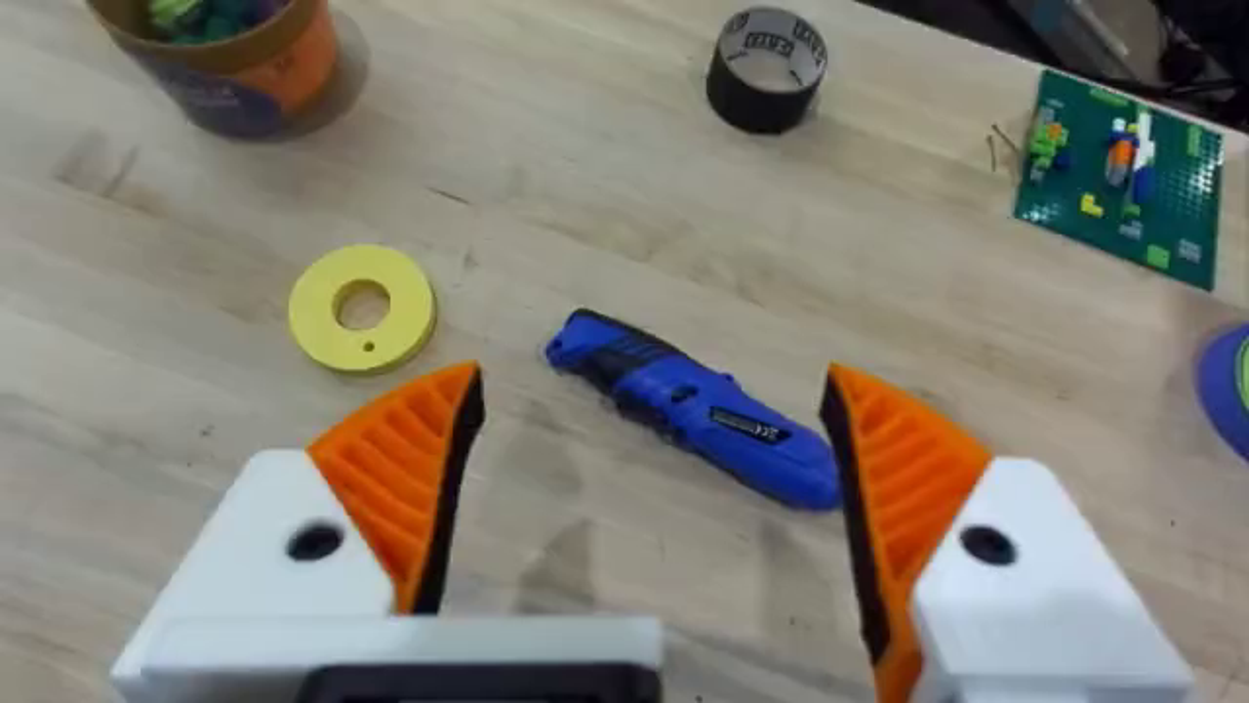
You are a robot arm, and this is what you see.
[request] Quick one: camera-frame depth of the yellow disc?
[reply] 448 millimetres
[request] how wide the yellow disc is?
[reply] 90 millimetres
